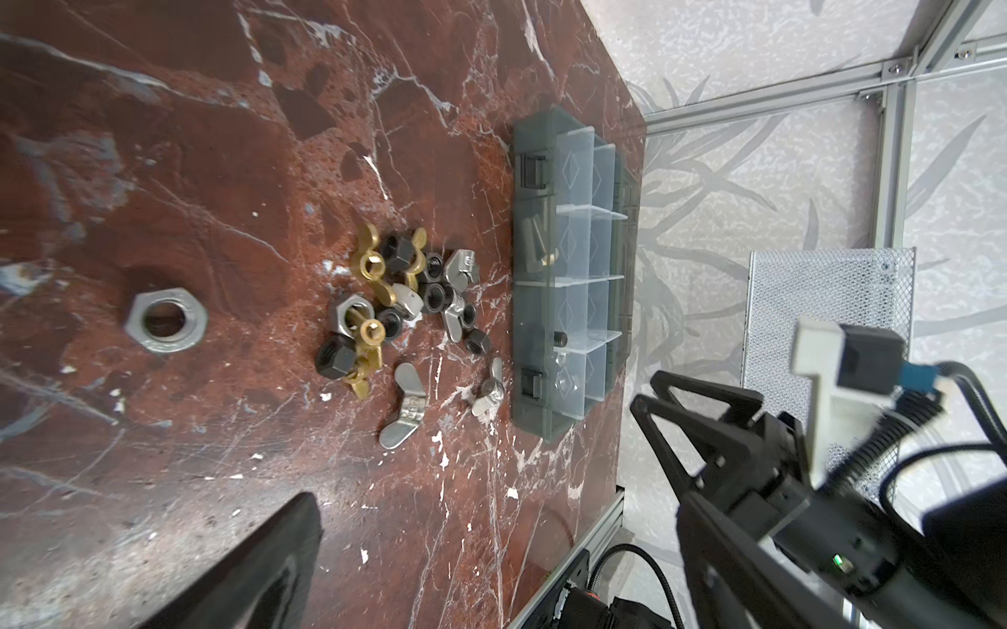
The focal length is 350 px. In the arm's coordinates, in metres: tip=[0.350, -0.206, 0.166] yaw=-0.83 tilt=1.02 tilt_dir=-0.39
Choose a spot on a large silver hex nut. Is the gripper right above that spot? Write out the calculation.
Large silver hex nut: pixel (165, 324)
Where the gripper would land: (256, 402)
Offset right in the picture ≈ -0.032 m
Offset up in the picture ≈ 0.042 m
Picture right, in the arm's axes = (cos(yaw), sin(yaw)) = (cos(-0.83), sin(-0.83)) = (0.675, -0.738)
Picture up, in the arm's axes = (-sin(yaw), cos(yaw)) = (0.738, 0.675)
Move = offset right · picture right + offset up · picture up = -0.032 · (0.675, -0.738) + 0.042 · (0.738, 0.675) = (0.009, 0.052) m
Target = tip + move = (0.350, -0.206) + (0.009, 0.052) = (0.359, -0.154) m
Length of the move = √(0.009² + 0.052²) = 0.053 m
Lined up (within 0.02 m)? 0.053 ≥ 0.02, so no
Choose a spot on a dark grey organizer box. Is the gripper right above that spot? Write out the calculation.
Dark grey organizer box: pixel (575, 184)
Where the gripper would land: (256, 402)
Offset right in the picture ≈ 0.284 m
Offset up in the picture ≈ 0.148 m
Picture right, in the arm's axes = (cos(yaw), sin(yaw)) = (cos(-0.83), sin(-0.83)) = (0.675, -0.738)
Picture up, in the arm's axes = (-sin(yaw), cos(yaw)) = (0.738, 0.675)
Move = offset right · picture right + offset up · picture up = 0.284 · (0.675, -0.738) + 0.148 · (0.738, 0.675) = (0.301, -0.110) m
Target = tip + move = (0.350, -0.206) + (0.301, -0.110) = (0.651, -0.316) m
Length of the move = √(0.301² + (-0.110)²) = 0.320 m
Lined up (within 0.02 m)? 0.320 ≥ 0.02, so no
